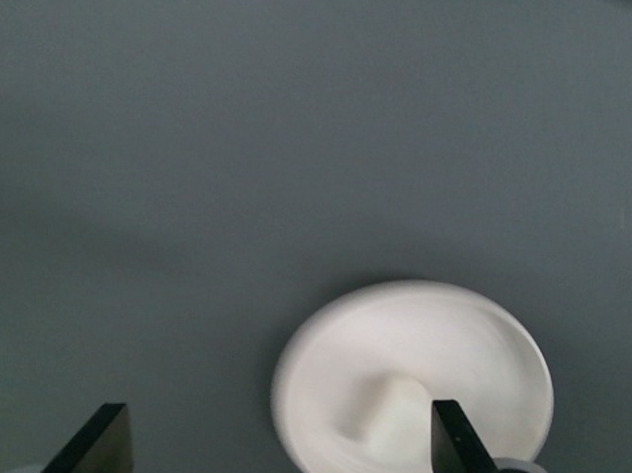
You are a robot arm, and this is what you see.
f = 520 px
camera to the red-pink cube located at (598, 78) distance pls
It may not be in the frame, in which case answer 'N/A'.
N/A
Based on this photo, what's the distance between the spot at (20, 142) and the plate located at (470, 355)? It may not be in the frame, in which case answer 'N/A'.
around 35.5 cm
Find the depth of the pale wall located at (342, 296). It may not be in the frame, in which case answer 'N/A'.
N/A
